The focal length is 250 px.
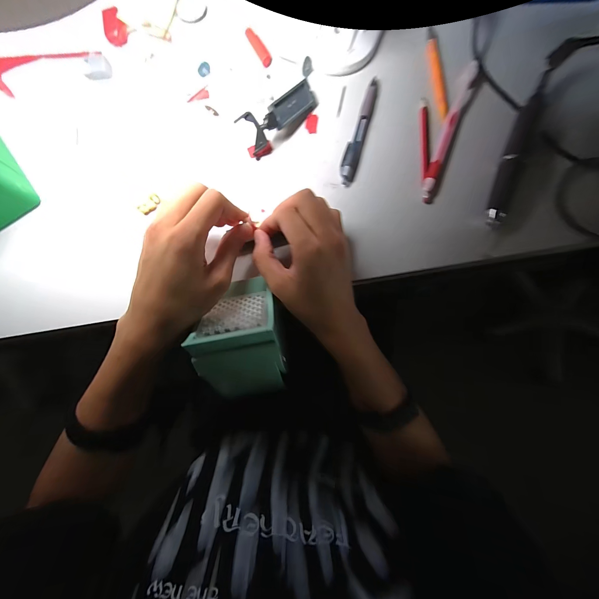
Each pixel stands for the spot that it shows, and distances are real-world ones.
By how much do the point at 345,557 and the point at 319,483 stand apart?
76mm

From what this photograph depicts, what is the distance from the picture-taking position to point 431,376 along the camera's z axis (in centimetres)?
139.6

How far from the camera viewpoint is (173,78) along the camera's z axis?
1.028ft

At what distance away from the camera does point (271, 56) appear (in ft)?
1.029

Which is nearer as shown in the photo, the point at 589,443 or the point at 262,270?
the point at 262,270

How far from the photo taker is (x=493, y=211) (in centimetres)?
27.5

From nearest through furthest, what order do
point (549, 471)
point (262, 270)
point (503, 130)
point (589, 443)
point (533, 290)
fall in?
point (262, 270), point (503, 130), point (589, 443), point (549, 471), point (533, 290)

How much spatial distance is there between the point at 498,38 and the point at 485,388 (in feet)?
4.152

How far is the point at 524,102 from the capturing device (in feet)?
0.968

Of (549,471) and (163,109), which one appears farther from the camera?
(549,471)

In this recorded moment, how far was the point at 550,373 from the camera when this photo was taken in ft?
3.235

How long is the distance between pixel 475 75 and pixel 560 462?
3.906 feet

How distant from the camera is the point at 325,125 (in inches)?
12.06

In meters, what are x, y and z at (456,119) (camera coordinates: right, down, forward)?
(0.183, -0.210, 0.295)

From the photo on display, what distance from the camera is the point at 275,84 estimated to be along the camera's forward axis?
1.036 ft

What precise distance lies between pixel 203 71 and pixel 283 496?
509 mm

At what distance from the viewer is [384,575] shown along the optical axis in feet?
0.715

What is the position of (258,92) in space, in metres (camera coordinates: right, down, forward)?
(-0.051, -0.257, 0.315)

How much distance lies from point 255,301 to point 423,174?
0.789 ft

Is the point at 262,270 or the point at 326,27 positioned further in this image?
the point at 326,27

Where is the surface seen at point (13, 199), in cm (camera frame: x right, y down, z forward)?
(-30.3, -10.7, 26.9)

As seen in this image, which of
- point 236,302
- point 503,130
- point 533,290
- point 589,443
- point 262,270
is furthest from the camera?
point 533,290

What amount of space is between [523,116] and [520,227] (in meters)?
0.131
